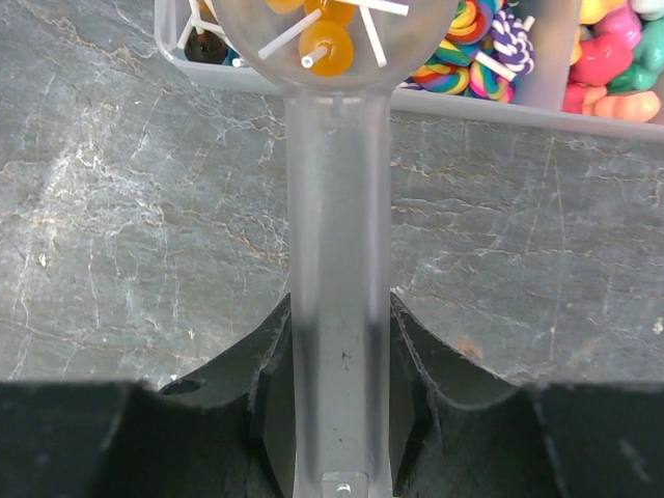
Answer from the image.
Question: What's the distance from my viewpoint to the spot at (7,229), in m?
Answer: About 0.199 m.

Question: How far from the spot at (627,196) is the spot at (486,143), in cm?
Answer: About 9.0 cm.

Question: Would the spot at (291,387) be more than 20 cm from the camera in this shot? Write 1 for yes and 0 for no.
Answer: 0

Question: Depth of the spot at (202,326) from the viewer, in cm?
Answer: About 22.0 cm.

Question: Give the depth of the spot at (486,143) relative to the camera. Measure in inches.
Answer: About 8.7 in.

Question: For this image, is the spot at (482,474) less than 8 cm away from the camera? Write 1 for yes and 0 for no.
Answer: 1

